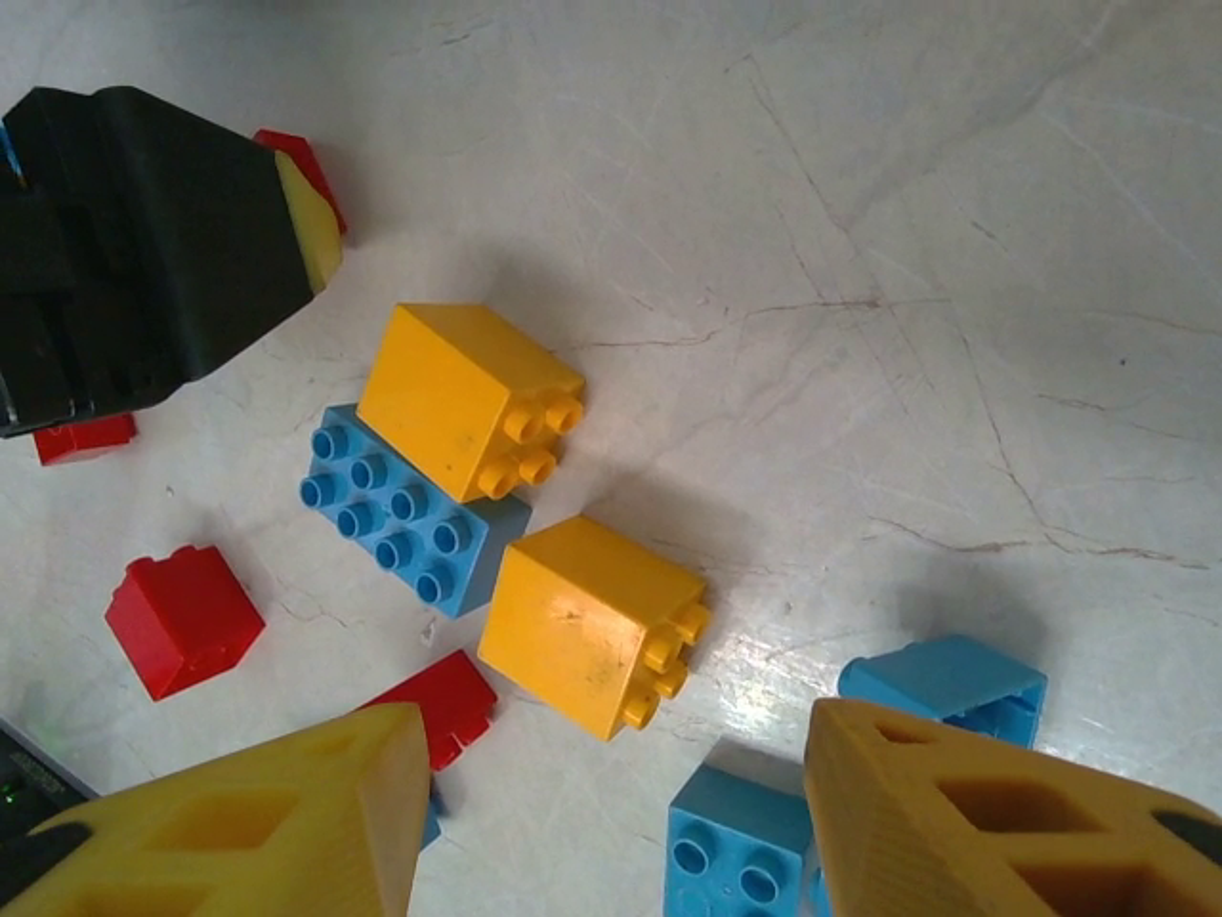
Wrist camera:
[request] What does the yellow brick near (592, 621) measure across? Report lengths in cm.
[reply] 5.0 cm
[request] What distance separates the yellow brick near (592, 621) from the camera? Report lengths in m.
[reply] 0.161 m
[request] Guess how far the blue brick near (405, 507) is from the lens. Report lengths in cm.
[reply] 20.0 cm
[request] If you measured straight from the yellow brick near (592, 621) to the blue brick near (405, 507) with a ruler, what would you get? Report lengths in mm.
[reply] 68 mm
